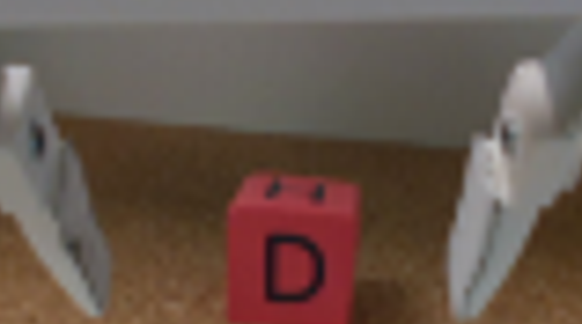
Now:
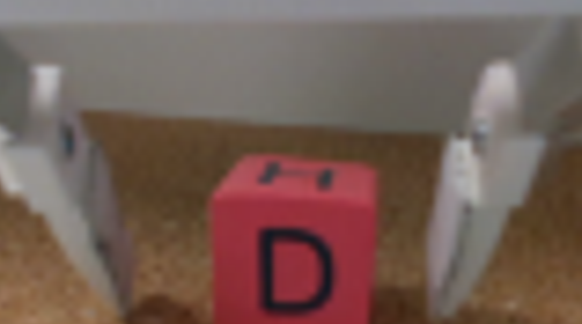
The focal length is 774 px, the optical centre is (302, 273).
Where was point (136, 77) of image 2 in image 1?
[140, 87]
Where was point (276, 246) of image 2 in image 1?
[277, 249]
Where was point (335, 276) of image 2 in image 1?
[324, 272]
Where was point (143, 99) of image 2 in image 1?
[146, 107]
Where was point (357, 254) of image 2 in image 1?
[342, 255]
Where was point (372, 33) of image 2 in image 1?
[356, 52]
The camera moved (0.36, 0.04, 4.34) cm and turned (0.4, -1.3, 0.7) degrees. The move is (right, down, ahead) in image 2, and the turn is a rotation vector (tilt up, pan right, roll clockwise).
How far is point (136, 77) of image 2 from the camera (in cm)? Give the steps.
In image 1: (140, 87)
Lens distortion: small
Corrected for the turn = (140, 87) rotated by (-0.4, 1.3, -0.7) degrees = (156, 95)
Shift in x = 156 − 136 = 20 px
Pixels from centre = 156 − 302 = -146 px
Depth = (focal length × move right − pixels from centre × move ahead) / shift = (774 × 0.36 − (-146) × 4.34) / 20 = (278.64 − (-633.64)) / 20 = 912.28 / 20 = 45.6 cm
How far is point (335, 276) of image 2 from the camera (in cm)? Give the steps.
In image 1: (324, 272)
Lens distortion: small
Corrected for the turn = (324, 272) rotated by (-0.4, 1.3, -0.7) degrees = (342, 277)
Shift in x = 342 − 335 = 7 px, too small to triangulate
Depth by eye ≈ 16.2 cm
